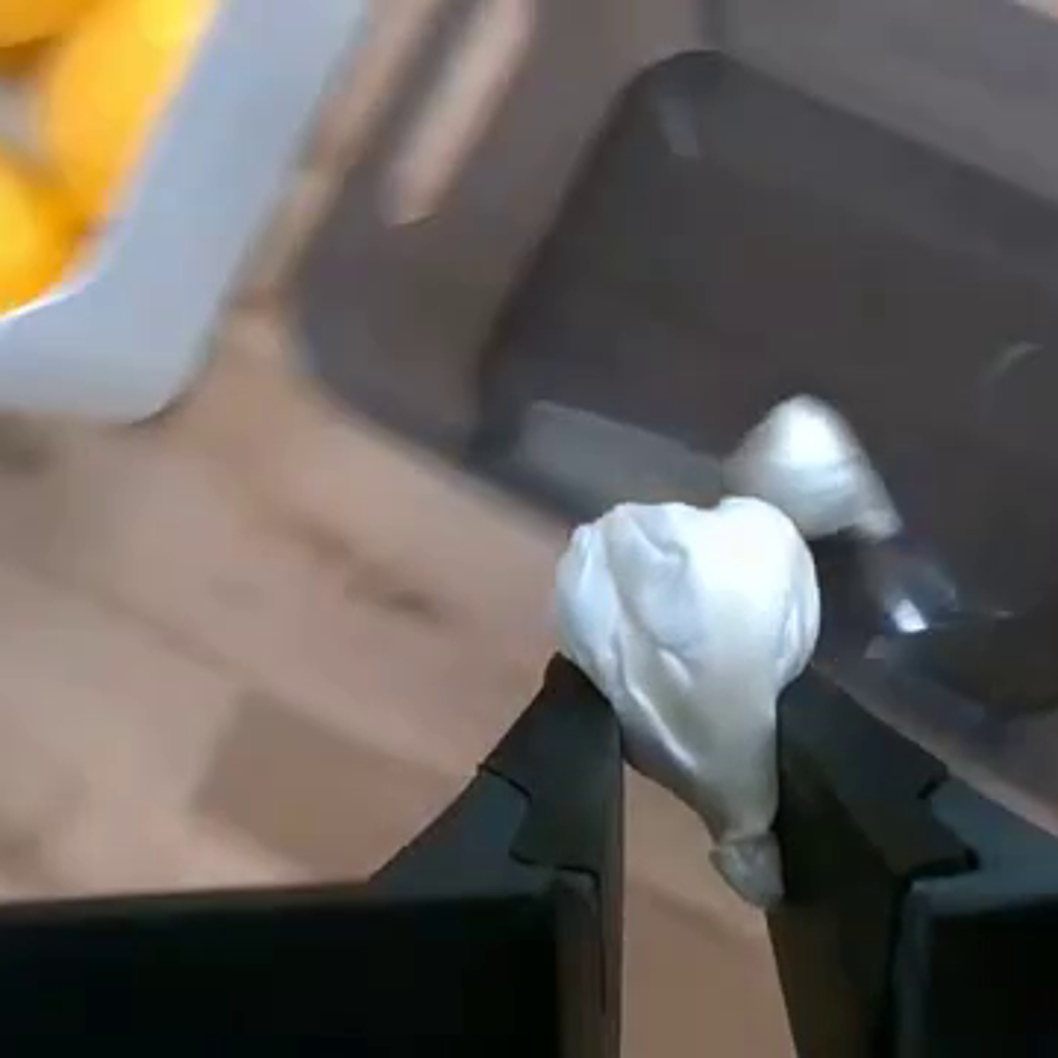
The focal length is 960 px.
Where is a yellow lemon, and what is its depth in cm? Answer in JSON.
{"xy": [121, 57], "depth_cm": 22.6}
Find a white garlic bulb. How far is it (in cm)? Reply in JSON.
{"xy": [683, 577], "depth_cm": 9.8}
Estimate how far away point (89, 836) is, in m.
0.273
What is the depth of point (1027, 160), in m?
0.244
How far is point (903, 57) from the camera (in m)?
0.250
